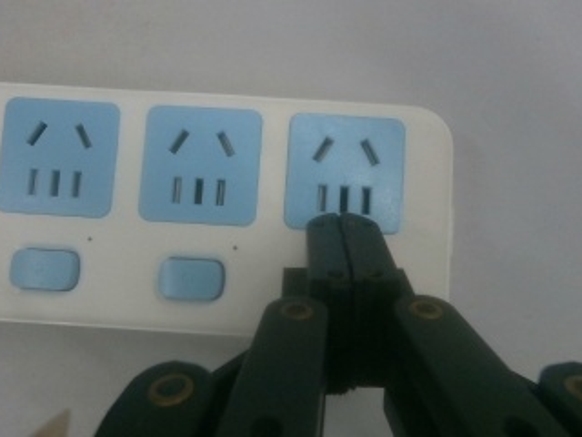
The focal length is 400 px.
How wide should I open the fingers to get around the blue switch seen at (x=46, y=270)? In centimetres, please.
1.2 centimetres or so.
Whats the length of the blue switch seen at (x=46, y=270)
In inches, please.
around 0.8 inches
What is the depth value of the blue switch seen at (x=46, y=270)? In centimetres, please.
Close to 11.1 centimetres.
